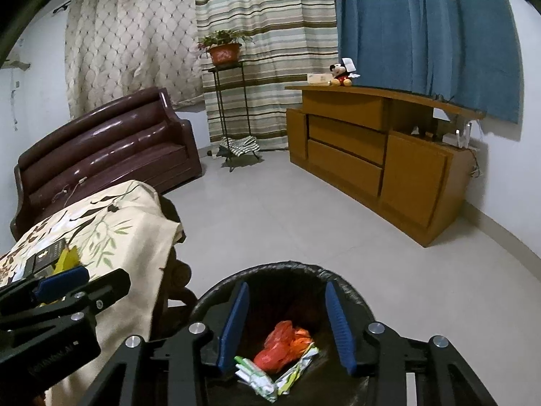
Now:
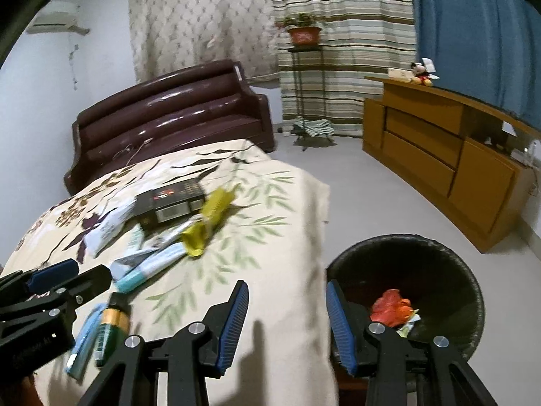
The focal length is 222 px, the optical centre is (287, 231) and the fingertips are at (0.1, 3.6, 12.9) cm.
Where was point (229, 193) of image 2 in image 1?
[79, 252]
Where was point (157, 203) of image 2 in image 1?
[35, 266]
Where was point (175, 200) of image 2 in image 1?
[45, 263]
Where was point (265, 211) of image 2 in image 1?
[93, 270]
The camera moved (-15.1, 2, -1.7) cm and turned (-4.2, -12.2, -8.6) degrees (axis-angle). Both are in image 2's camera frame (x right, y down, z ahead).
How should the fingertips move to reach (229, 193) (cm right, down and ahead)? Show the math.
Same point in image 1: (79, 252)
Lens distortion: too large to triangulate
Depth by eye ~ 23.1 cm
Right of the camera ~ -6.2 cm
Down from the camera ~ -4.1 cm
Offset = (right, down, depth) - fingertips = (-6.2, -4.1, 23.1) - (0.1, 3.6, 12.9) = (-6.3, -7.7, 10.2) cm
Would the fingertips close on that exact spot? no
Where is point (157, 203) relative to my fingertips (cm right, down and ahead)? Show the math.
Same point in image 1: (35, 266)
Lens distortion: too large to triangulate
Depth by eye ~ 22.4 cm
Right of the camera ~ -15.0 cm
Down from the camera ~ -3.2 cm
Offset = (right, down, depth) - fingertips = (-15.0, -3.2, 22.4) - (0.1, 3.6, 12.9) = (-15.1, -6.8, 9.5) cm
Would the fingertips close on that exact spot? no
